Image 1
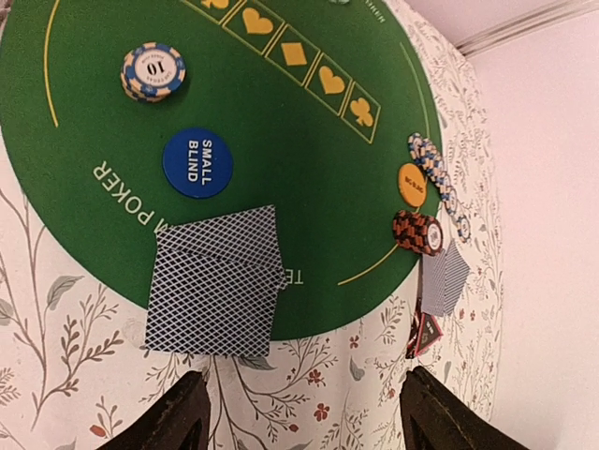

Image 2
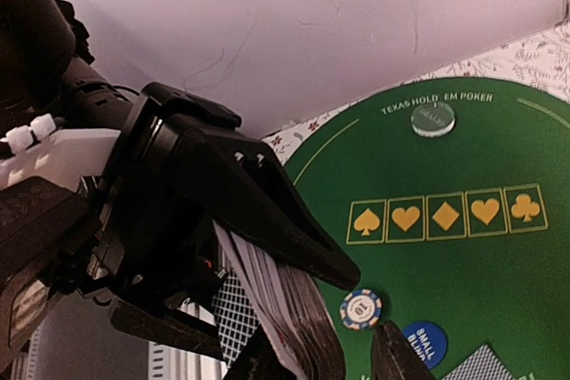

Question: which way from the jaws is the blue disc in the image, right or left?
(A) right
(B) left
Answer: (A) right

